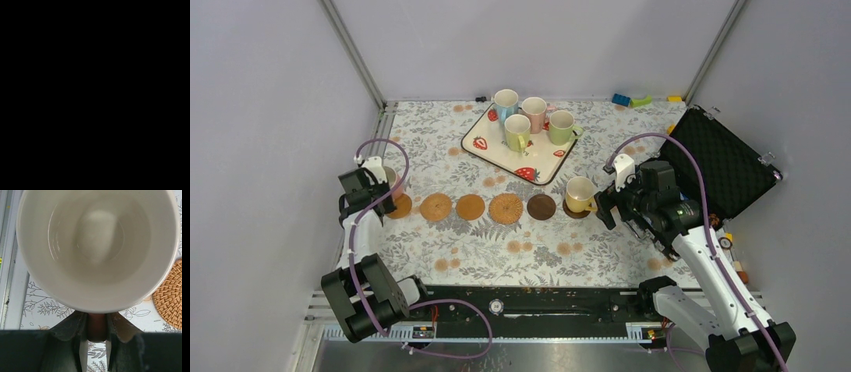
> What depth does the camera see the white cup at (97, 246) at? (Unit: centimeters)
Approx. 13.1 cm.
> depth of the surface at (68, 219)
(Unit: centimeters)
Approx. 11.4 cm.
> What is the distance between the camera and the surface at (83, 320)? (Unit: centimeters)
Approx. 9.4 cm.
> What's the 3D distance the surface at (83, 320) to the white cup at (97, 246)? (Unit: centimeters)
Approx. 6.3 cm.
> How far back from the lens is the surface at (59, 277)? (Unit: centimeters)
Approx. 9.9 cm.
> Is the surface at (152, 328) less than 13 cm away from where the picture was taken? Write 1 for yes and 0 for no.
0
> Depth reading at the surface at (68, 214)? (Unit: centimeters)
Approx. 11.3 cm.
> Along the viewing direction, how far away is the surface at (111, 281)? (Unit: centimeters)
Approx. 9.9 cm.
